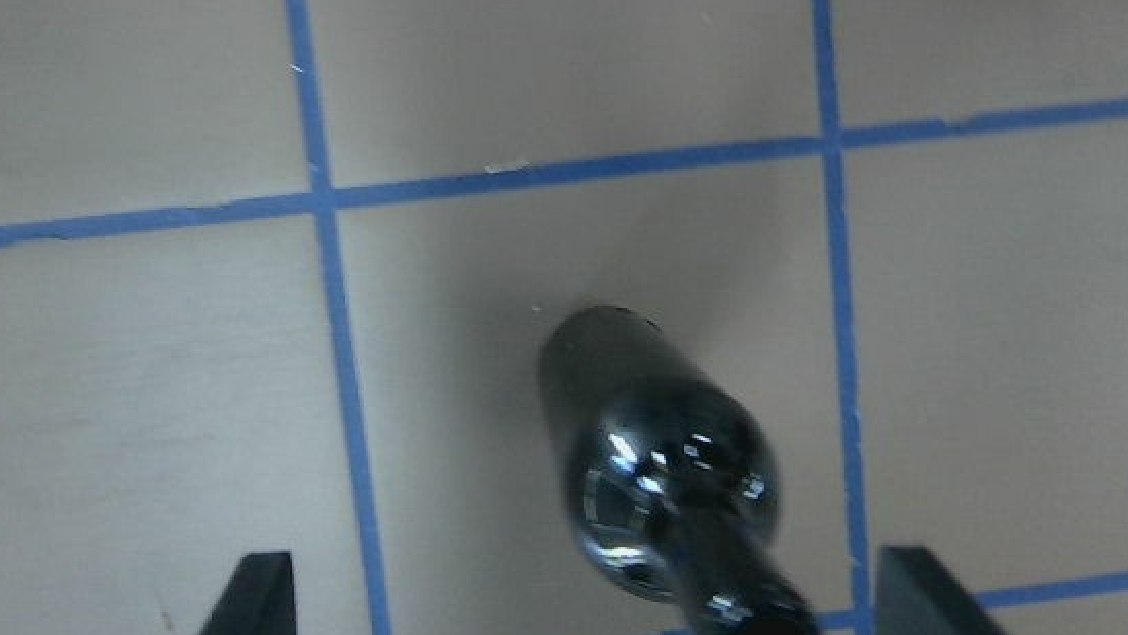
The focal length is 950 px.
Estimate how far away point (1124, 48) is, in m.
0.45
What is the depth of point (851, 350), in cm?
46.5
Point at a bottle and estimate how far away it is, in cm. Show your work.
Pixel: (666, 463)
Edges: (578, 539), (778, 483)
Size in the image = sqrt((778 - 578)**2 + (539 - 483)**2) = 208 px
True size ~ 6.7 cm
Distance = focal length * true size / size in the image = 950 * 6.7 / 208 = 30.6 cm
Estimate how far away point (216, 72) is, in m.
0.43
